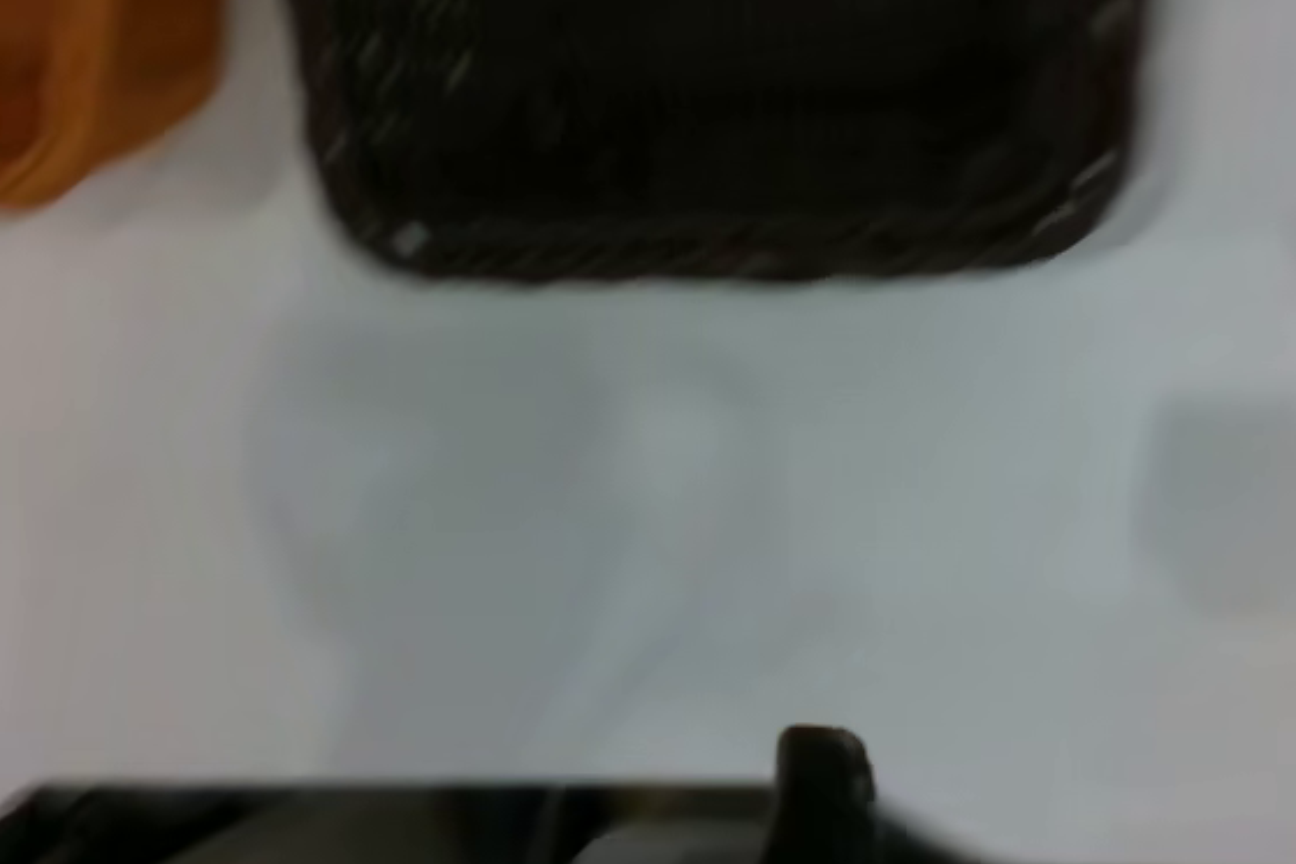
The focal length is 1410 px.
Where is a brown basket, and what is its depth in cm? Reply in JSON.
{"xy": [578, 77], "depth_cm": 43.9}
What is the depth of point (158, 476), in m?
0.530
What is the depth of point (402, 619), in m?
0.495
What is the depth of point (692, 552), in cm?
44.6
